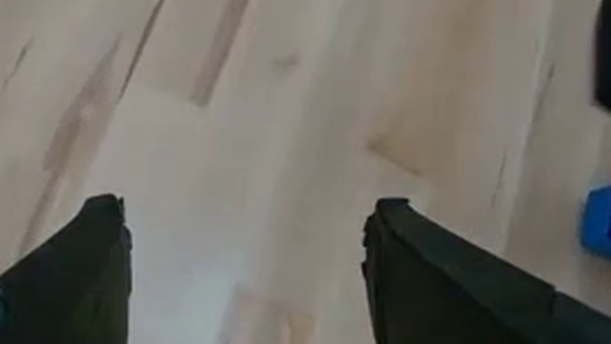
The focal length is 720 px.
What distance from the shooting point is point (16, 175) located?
13.18 inches

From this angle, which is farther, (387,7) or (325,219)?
(387,7)

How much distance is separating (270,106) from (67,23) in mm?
118

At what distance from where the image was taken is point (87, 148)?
0.349 metres

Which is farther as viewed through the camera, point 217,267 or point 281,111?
point 281,111

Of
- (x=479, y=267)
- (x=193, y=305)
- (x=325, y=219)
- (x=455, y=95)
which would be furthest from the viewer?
(x=455, y=95)

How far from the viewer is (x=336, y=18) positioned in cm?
41.5

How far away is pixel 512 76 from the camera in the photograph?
1.455 ft

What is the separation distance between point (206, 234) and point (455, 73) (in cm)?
17.7

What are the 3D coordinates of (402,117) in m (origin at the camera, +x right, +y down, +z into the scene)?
(0.052, -0.031, 0.412)

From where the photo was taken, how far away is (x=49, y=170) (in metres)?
0.341

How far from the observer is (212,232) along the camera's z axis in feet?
1.183

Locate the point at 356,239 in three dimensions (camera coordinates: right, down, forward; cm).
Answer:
(2.5, 3.4, 38.5)

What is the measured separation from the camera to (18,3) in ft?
1.166

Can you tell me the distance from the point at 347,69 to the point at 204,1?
0.089 meters

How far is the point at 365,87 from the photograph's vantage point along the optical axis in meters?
0.409

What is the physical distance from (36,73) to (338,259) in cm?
18.2

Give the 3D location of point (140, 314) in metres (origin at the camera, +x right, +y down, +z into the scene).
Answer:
(-0.079, 0.068, 0.339)

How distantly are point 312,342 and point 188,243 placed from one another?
0.253 ft

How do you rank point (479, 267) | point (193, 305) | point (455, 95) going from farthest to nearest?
point (455, 95) > point (193, 305) > point (479, 267)

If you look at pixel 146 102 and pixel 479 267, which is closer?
pixel 479 267

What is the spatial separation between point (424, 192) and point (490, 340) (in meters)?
0.332

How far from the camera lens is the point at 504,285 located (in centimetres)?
8.1
